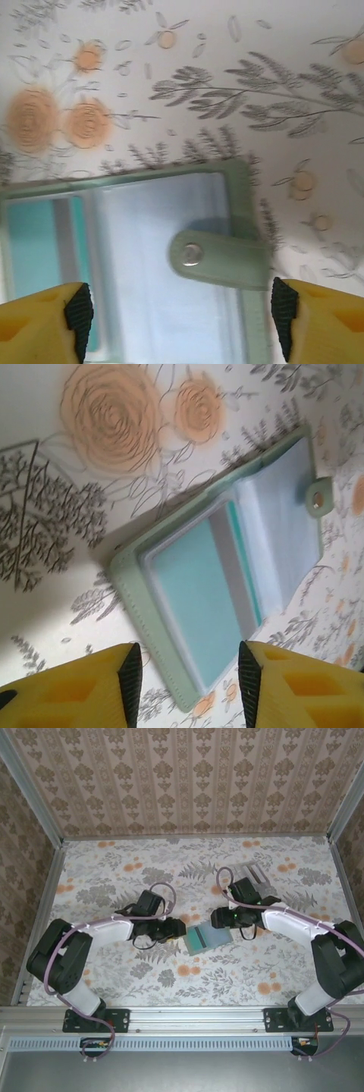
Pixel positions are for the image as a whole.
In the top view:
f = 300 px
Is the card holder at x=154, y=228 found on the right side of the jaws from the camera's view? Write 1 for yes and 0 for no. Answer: 0
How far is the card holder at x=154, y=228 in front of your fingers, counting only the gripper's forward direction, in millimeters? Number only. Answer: 64
